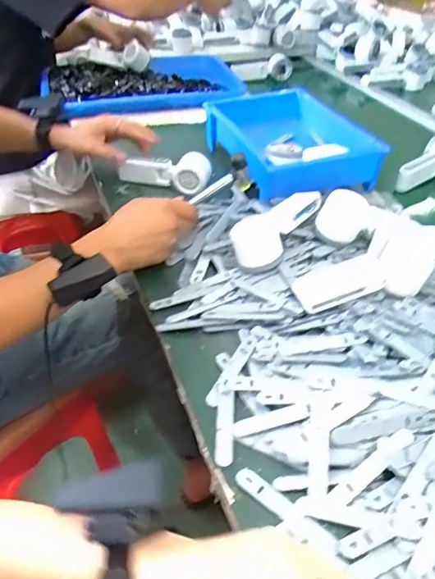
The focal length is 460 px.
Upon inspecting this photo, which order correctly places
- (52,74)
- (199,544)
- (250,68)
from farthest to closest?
(250,68), (52,74), (199,544)

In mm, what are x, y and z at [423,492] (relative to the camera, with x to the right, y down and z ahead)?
(167, 165, 377)

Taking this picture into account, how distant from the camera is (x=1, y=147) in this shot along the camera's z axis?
0.892 meters

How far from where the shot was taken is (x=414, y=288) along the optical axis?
559mm

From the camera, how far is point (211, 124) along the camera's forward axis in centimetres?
90.3

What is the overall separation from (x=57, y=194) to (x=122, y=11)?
49.7cm

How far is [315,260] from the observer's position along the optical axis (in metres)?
0.607

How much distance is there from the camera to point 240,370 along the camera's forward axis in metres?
0.486

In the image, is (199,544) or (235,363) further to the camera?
(235,363)

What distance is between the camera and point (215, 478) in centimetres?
41.1

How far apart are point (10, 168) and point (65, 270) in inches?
33.90

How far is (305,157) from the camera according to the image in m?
0.731

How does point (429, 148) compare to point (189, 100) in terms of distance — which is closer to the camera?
point (429, 148)

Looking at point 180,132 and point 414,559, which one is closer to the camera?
point 414,559

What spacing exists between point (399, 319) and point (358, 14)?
1546 mm

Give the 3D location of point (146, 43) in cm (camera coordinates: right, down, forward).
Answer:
(-21.5, -74.3, 140.4)

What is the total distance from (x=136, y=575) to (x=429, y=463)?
25.6 cm

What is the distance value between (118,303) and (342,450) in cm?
44.6

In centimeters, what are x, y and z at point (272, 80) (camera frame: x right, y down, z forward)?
(15.9, -60.1, 133.5)

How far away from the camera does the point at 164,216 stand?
608 millimetres

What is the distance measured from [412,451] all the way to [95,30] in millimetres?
1482

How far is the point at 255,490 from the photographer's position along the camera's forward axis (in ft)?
1.279

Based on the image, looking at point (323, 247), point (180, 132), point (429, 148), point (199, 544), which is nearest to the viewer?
point (199, 544)
